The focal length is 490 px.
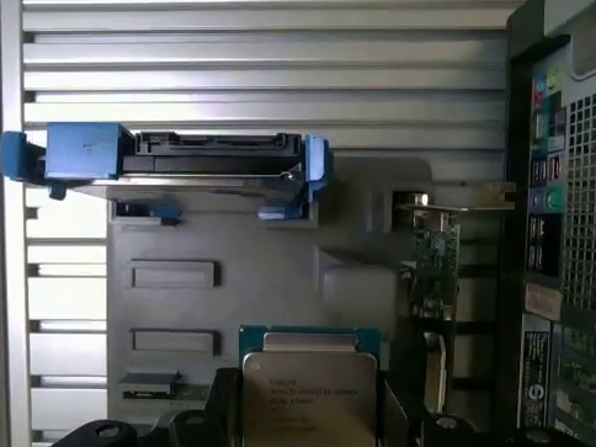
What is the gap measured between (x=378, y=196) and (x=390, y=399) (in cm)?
19.7

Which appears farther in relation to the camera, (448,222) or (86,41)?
(86,41)

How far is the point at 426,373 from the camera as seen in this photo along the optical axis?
0.255 meters

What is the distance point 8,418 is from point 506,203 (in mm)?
355

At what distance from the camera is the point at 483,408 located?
1.080ft

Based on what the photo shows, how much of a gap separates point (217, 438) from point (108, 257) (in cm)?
25.6

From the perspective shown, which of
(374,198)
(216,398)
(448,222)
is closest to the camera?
(216,398)

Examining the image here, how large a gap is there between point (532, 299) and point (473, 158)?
0.329ft

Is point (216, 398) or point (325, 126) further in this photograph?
point (325, 126)

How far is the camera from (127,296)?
0.320 meters

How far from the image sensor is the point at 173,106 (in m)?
0.330

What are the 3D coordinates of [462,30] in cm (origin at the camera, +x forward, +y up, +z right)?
(33.7, 12.9, 11.0)

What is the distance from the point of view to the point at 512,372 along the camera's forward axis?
0.321 meters

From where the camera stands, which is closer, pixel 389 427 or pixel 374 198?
pixel 389 427

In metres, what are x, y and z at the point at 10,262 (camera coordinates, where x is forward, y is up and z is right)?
(0.325, -0.027, -0.202)

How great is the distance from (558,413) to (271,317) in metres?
0.195

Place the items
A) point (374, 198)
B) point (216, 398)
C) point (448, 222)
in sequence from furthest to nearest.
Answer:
1. point (374, 198)
2. point (448, 222)
3. point (216, 398)

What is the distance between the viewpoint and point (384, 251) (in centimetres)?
32.4

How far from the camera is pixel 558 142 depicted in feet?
0.942

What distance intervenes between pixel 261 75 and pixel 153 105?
0.251 feet

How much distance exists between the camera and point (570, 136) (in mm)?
277

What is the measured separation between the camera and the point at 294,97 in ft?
1.092

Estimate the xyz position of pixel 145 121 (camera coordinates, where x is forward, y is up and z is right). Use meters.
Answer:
(0.329, 0.070, -0.104)
